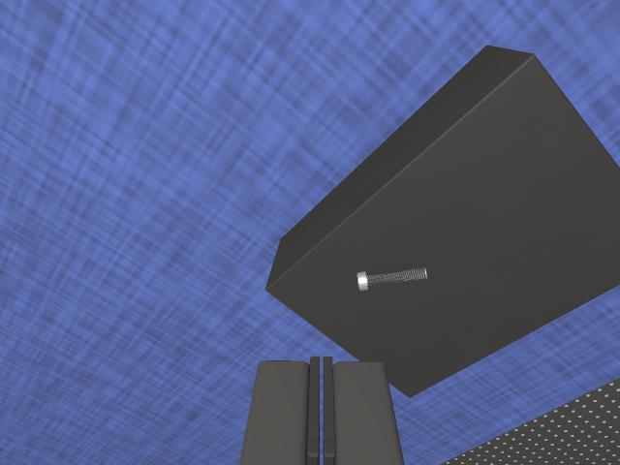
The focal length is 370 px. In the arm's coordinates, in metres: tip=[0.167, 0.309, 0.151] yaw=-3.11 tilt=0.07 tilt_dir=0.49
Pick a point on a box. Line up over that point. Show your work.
Box: pixel (465, 218)
Spot straight below the gripper: (336, 176)
Offset right in the picture ≈ 0.061 m
Offset up in the picture ≈ 0.003 m
Picture right, in the arm's axes = (cos(yaw), sin(yaw)) = (cos(-3.11), sin(-3.11)) = (-1.000, -0.032)
Picture up, in the arm's axes = (-sin(yaw), cos(yaw)) = (0.032, -1.000)
Move = offset right · picture right + offset up · picture up = 0.061 · (-1.000, -0.032) + 0.003 · (0.032, -1.000) = (-0.061, -0.005) m
Target = tip + move = (0.167, 0.309) + (-0.061, -0.005) = (0.106, 0.304) m
Length of the move = √((-0.061)² + (-0.005)²) = 0.061 m
Lined up before moving (within 0.02 m)? 0.061 ≥ 0.02, so no
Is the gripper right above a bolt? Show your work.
Bolt: pixel (389, 277)
Spot straight below the gripper: (336, 176)
Offset right in the picture ≈ 0.029 m
Offset up in the picture ≈ -0.028 m
Picture right, in the arm's axes = (cos(yaw), sin(yaw)) = (cos(-3.11), sin(-3.11)) = (-1.000, -0.032)
Picture up, in the arm's axes = (-sin(yaw), cos(yaw)) = (0.032, -1.000)
Move = offset right · picture right + offset up · picture up = 0.029 · (-1.000, -0.032) + (-0.028) · (0.032, -1.000) = (-0.030, 0.027) m
Target = tip + move = (0.167, 0.309) + (-0.030, 0.027) = (0.137, 0.336) m
Length of the move = √((-0.030)² + 0.027²) = 0.040 m
Lined up (within 0.02 m)? 0.040 ≥ 0.02, so no
